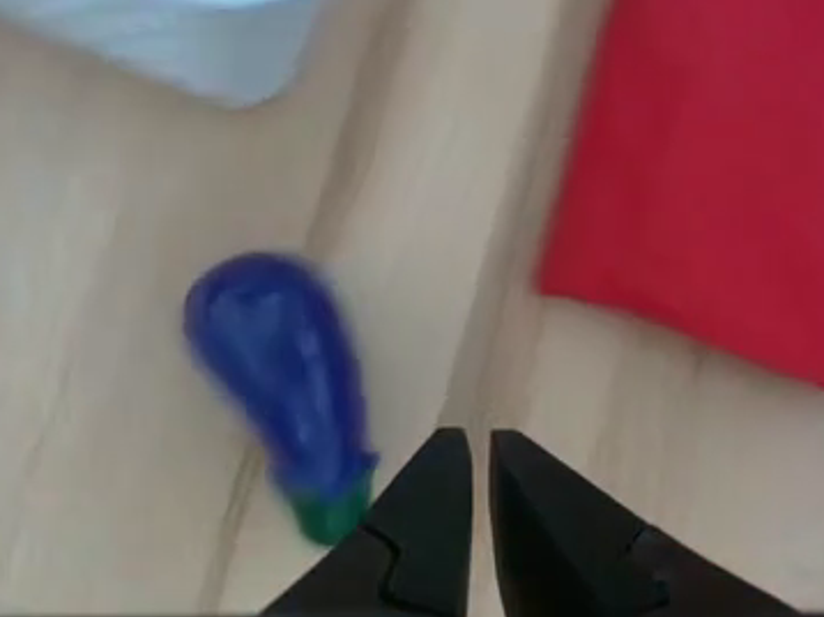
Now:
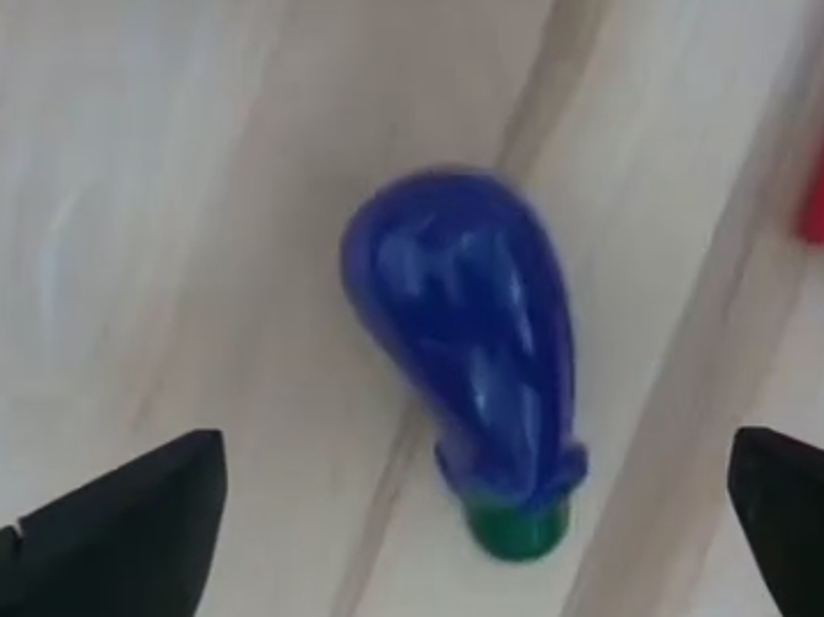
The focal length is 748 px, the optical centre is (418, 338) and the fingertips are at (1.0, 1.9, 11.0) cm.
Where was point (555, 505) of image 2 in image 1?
[352, 498]
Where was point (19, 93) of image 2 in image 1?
out of view
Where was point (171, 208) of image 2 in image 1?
[57, 286]
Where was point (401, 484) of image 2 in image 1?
[247, 499]
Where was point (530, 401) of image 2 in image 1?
[327, 418]
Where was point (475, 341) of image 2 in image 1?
[284, 374]
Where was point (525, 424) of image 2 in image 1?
[325, 436]
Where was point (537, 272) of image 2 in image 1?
[326, 323]
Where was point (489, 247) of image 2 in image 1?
[290, 306]
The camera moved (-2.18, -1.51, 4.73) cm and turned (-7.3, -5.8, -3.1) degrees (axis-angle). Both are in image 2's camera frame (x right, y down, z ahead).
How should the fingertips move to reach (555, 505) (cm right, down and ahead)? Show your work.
Same point in image 1: (352, 498)
Lens distortion: small
Without the rotation = (352, 498) rotated by (7.3, 5.8, 3.1) degrees = (423, 398)
Shift in x = 423 - 555 = -132 px
Pixels from centre = 423 - 418 = 5 px
Depth = (focal length * move right - pixels from centre * move ahead) / shift = (748 * (-2.18) - 5 * 4.73) / (-132) = (-1630.64 - 23.65) / (-132) = -1654.29 / (-132) = 12.5 cm
Right of the camera = (x - centre x) * depth / focal length = (555 - 418) * 12.5 / 748 = 2.3 cm
Down from the camera = (y - centre y) * depth / focal length = (505 - 338) * 12.5 / 748 = 2.8 cm
Offset = (right, down, depth) - fingertips = (2.3, 2.8, 12.5) - (1.0, 1.9, 11.0) = (1.3, 0.9, 1.5) cm
Between the fingers? maybe
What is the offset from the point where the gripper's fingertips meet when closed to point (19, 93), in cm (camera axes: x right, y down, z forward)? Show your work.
Same point in image 1: out of view, so can't triangulate
Estimated depth ≈ 13.2 cm
Right of the camera = (x - centre x) * depth / focal length = (19 - 418) * 13.2 / 748 = -7.0 cm
Down from the camera = (y - centre y) * depth / focal length = (93 - 338) * 13.2 / 748 = -4.3 cm
Offset = (right, down, depth) - fingertips = (-7.0, -4.3, 13.2) - (1.0, 1.9, 11.0) = (-8.0, -6.2, 2.2) cm
Between the fingers? no
